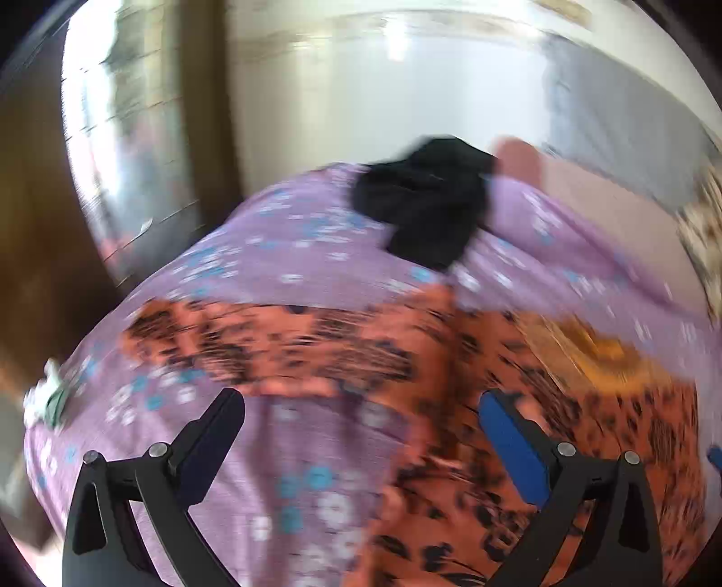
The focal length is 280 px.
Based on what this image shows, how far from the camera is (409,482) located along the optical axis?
0.164 metres

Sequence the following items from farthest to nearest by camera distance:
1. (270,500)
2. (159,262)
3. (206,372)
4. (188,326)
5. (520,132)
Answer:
1. (159,262)
2. (520,132)
3. (188,326)
4. (206,372)
5. (270,500)

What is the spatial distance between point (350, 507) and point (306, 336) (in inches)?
6.36

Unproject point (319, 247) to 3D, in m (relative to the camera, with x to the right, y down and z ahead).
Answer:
(-0.061, -0.094, 0.402)

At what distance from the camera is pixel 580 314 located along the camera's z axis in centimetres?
30.0

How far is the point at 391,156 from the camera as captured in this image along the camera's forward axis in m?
0.761

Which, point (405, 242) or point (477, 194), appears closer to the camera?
point (405, 242)

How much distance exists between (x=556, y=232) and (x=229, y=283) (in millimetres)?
563

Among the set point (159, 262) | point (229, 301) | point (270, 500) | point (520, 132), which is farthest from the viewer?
point (159, 262)

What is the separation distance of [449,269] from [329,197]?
29.8 cm

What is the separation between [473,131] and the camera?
608mm

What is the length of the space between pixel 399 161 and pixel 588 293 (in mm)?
420

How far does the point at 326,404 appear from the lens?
0.713ft

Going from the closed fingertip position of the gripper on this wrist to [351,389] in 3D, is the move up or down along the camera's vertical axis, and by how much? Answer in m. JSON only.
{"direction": "down", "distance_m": 0.027}

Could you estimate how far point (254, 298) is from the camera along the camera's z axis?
1.048 feet

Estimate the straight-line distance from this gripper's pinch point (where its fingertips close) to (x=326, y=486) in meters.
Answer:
0.098

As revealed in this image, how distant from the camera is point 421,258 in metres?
0.380

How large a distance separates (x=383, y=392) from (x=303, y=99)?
3.090 feet

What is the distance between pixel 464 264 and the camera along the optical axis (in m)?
0.375

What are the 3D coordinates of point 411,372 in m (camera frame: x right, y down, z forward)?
(0.040, 0.048, 0.208)

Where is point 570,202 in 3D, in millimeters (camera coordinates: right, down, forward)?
(394, -203, 380)

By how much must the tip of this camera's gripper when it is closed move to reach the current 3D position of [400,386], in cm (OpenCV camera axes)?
(3.1, 2.2, 7.0)

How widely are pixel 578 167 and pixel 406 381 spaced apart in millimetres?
576

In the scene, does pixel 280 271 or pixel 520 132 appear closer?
pixel 280 271

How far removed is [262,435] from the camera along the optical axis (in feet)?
0.630

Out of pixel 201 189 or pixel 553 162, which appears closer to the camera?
pixel 553 162

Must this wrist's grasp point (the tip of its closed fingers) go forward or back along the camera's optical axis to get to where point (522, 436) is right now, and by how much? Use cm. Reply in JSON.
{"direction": "back", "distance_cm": 5.8}
